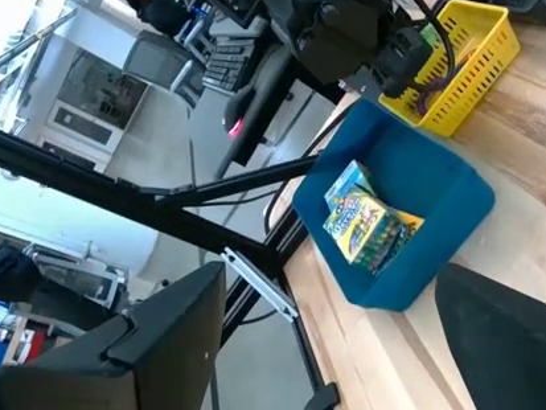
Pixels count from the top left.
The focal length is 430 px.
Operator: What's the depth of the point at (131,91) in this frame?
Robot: Roughly 186.2 in from the viewpoint.
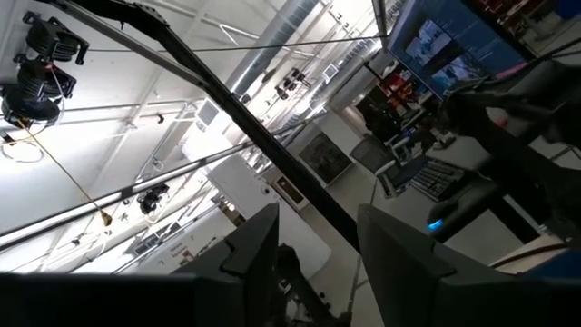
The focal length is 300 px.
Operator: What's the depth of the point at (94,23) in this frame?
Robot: Roughly 21.2 in from the viewpoint.
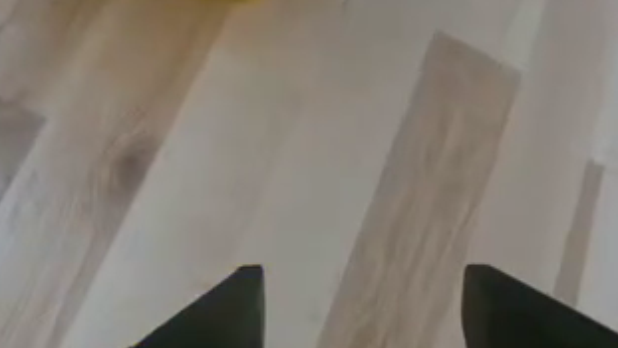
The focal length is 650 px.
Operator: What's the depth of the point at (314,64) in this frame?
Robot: Roughly 11.1 in from the viewpoint.
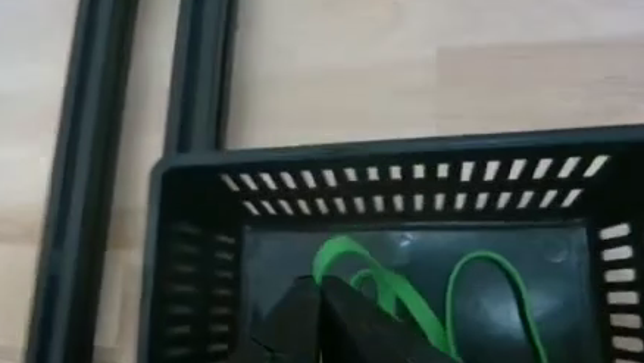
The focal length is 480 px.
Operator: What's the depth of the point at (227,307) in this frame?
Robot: Roughly 7.3 in from the viewpoint.
